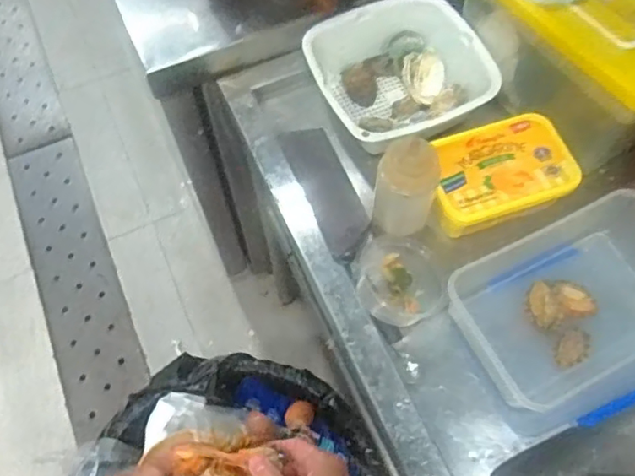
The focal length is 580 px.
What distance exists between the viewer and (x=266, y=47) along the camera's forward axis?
0.836m

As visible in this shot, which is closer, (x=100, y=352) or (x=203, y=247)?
(x=100, y=352)

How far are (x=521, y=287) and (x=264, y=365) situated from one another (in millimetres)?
435

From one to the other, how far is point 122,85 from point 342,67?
1.207m

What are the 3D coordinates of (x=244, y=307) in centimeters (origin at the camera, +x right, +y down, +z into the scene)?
(-18.7, 17.9, 149.0)

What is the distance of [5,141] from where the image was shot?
5.713ft

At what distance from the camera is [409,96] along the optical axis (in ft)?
2.645

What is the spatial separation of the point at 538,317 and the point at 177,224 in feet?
3.901

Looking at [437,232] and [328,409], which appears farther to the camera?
[328,409]

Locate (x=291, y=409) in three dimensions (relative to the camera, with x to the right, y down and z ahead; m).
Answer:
(-0.042, 0.283, 0.956)

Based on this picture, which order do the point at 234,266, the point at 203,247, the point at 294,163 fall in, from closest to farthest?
the point at 294,163
the point at 234,266
the point at 203,247

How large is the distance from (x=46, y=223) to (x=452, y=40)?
127.0cm

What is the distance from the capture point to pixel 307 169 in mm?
765

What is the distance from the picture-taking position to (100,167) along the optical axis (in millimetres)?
1714

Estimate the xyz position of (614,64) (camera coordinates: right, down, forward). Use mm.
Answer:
(326, -191, 638)

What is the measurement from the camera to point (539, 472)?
0.835m

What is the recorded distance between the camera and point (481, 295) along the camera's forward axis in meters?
0.681

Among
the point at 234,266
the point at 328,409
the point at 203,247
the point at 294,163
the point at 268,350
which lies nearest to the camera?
the point at 294,163

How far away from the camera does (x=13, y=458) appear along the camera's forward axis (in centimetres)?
131.7

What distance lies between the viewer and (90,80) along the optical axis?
1846mm

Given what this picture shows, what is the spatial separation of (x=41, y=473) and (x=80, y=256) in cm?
54.9

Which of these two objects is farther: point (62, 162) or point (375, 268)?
point (62, 162)

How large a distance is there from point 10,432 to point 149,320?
0.397 meters
